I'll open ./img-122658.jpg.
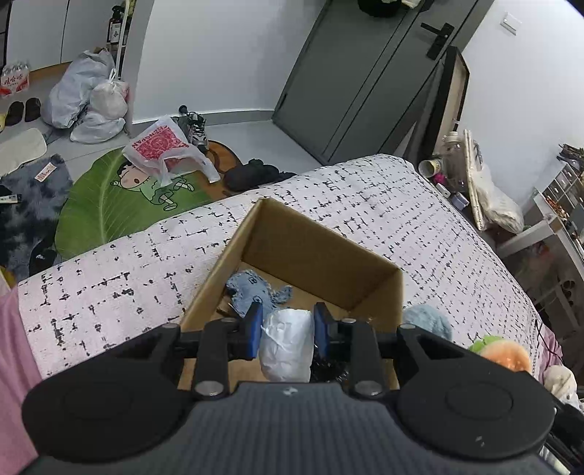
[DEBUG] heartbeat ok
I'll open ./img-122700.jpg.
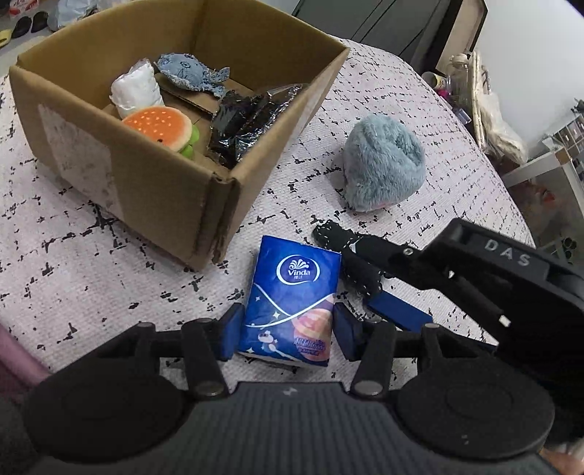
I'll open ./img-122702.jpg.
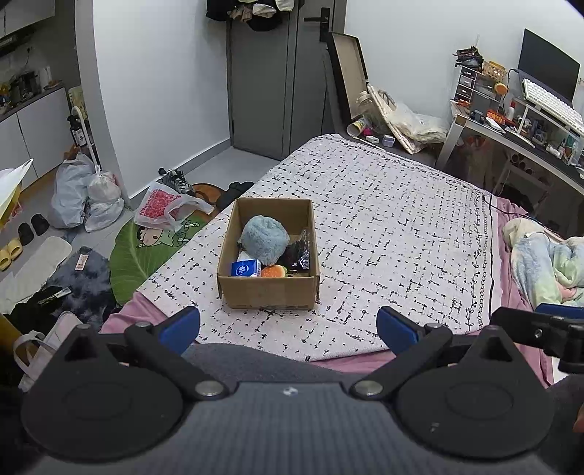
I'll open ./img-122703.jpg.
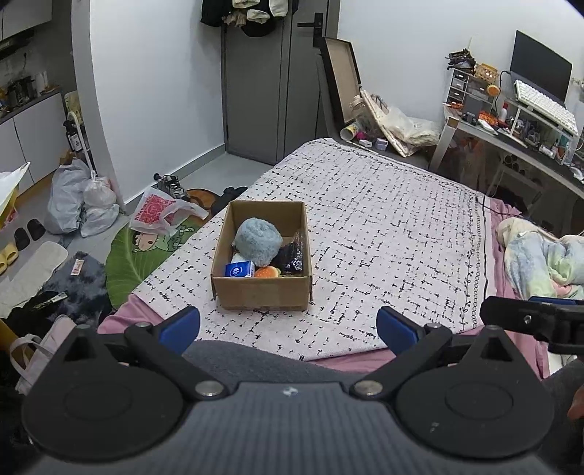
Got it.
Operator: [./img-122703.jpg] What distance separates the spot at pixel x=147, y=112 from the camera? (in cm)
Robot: 116.5
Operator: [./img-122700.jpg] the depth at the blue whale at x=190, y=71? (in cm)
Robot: 18.0
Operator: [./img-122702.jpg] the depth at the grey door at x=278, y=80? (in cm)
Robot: 139.5
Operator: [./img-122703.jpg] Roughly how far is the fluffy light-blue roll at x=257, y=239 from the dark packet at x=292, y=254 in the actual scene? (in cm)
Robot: 7.0
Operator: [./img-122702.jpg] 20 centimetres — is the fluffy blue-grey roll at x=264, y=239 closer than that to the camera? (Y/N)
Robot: N
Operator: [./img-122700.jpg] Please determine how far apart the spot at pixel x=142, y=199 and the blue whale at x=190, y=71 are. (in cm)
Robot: 15.1
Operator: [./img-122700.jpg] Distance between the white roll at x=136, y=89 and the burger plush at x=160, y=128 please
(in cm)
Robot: 4.2
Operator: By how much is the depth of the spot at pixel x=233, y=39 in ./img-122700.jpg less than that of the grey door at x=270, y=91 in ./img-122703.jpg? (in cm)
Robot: 124.9
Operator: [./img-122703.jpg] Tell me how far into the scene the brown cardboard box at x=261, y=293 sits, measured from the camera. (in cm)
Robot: 40.8
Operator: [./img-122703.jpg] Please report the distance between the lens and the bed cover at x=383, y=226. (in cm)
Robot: 60.7
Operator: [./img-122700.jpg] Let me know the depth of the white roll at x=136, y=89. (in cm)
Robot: 13.8
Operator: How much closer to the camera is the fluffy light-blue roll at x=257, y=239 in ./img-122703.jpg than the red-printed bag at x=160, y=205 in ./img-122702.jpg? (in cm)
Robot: 72.6
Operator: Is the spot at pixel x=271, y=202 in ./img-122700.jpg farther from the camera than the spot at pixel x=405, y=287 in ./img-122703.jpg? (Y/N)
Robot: N
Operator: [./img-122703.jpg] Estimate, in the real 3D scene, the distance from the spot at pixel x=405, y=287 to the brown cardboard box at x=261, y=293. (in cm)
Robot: 27.1
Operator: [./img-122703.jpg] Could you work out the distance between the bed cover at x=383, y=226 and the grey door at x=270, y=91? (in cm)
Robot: 125.5
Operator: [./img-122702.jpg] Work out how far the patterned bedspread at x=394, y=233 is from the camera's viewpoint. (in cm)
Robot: 57.7
